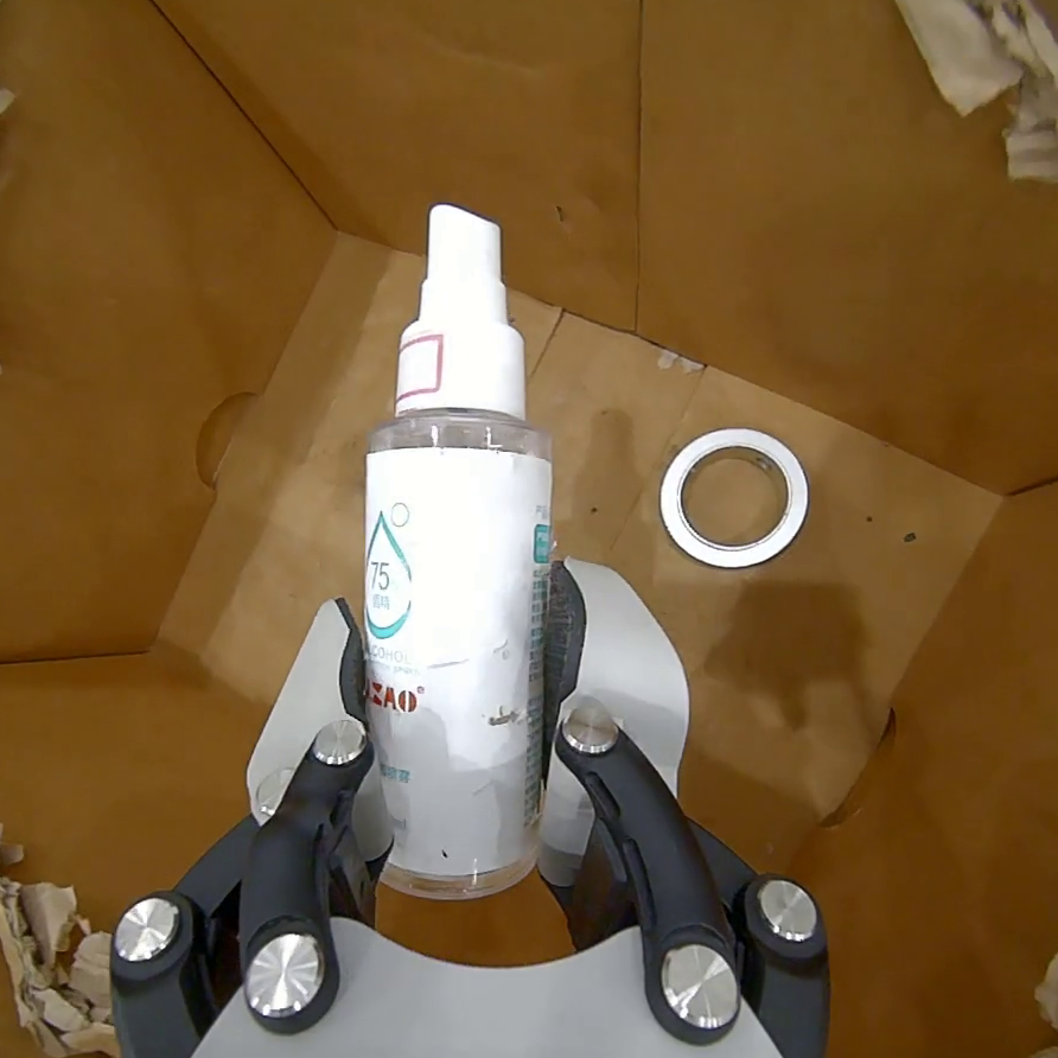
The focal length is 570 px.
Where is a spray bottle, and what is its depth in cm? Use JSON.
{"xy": [458, 472], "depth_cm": 8.7}
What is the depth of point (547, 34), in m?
0.107
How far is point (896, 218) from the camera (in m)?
0.109
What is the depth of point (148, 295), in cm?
19.1
